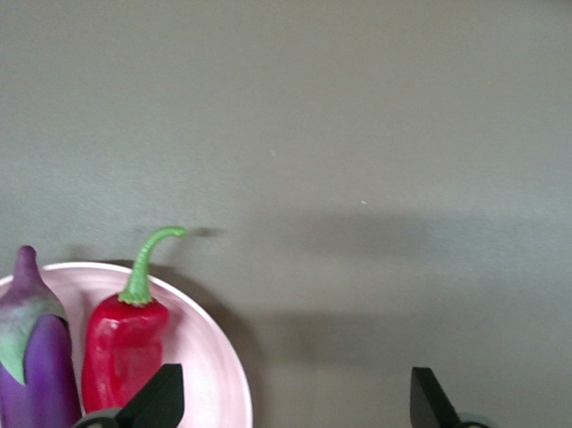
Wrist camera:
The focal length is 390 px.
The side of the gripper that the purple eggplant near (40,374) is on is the left.
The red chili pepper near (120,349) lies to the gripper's left.
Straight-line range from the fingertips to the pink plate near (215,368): 111 millimetres.
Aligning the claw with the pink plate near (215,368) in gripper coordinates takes 60 millimetres to the left and 29 millimetres down.
